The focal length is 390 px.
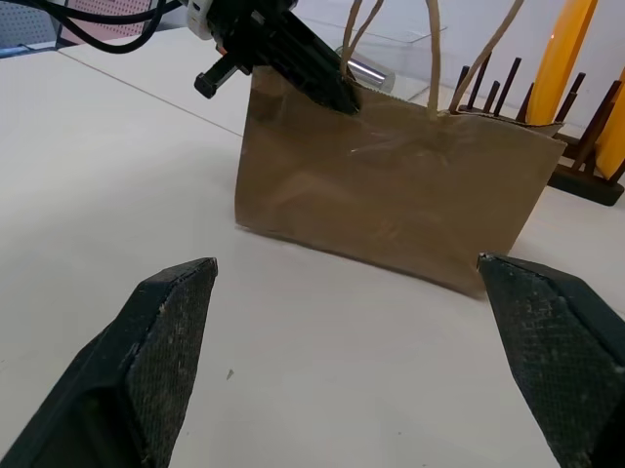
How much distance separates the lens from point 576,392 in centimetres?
6.5

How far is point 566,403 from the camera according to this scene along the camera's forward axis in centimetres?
6.8

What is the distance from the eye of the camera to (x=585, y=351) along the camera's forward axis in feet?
0.208

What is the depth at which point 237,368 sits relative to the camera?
21.6 cm

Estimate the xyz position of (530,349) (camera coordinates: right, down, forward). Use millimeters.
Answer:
(46, 24, 79)

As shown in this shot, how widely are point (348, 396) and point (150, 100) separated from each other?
1.423 feet

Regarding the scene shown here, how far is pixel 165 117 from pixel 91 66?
0.207m

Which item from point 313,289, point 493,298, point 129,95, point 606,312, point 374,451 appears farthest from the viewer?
point 129,95

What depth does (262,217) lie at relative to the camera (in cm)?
30.4

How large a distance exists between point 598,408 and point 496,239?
0.223m

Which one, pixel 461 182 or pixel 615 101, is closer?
pixel 461 182

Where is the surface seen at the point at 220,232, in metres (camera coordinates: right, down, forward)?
(-0.070, -0.002, 0.311)

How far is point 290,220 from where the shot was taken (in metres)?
0.299

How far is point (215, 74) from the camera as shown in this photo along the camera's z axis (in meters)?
0.256

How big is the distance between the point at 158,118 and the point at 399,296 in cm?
34.7

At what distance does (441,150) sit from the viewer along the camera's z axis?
0.252 m

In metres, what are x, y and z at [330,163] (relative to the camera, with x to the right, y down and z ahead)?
(0.016, -0.051, 0.273)

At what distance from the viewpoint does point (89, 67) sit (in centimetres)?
54.9

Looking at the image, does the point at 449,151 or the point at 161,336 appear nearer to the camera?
the point at 161,336

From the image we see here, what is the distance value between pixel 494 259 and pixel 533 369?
0.028 metres

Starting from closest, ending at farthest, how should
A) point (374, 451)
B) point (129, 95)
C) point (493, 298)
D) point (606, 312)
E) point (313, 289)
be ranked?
point (606, 312)
point (493, 298)
point (374, 451)
point (313, 289)
point (129, 95)

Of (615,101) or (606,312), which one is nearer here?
(606,312)
